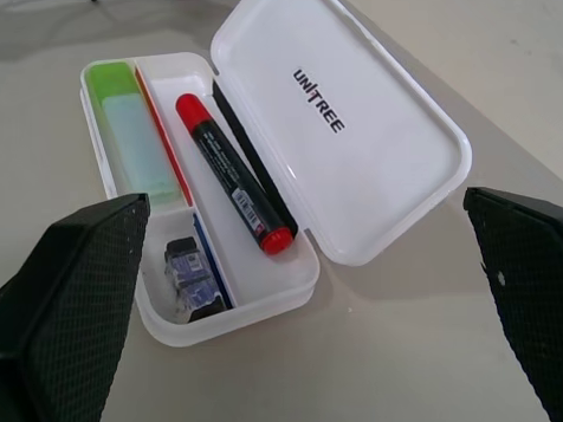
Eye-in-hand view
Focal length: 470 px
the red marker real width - 0.6 in.
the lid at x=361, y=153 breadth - 3.6 in.
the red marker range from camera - 9.3 in.
